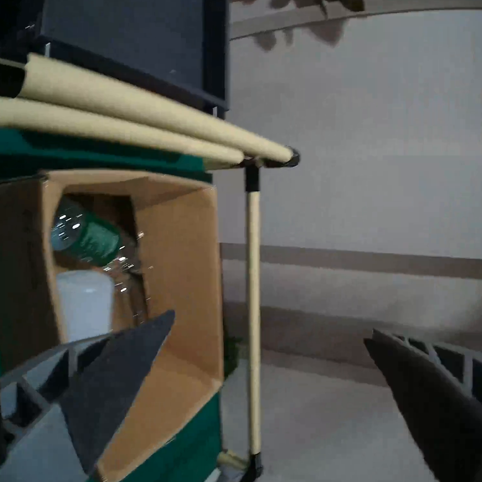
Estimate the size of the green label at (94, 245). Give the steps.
True span ≈ 5.5 cm
Opposite edges: (86, 261), (107, 221)
Span in pixels = sqrt((107 - 86)^2 + (261 - 221)^2) = 45 px
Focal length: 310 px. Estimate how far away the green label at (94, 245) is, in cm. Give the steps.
Depth = focal length * true span / span in pixels = 310 * 5.5 / 45 = 37.9 cm
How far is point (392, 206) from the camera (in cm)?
161.6
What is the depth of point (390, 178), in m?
1.594
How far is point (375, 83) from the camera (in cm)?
170.3
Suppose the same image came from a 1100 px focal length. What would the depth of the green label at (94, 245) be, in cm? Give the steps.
Depth = focal length * true span / span in pixels = 1100 * 5.5 / 45 = 134.4 cm
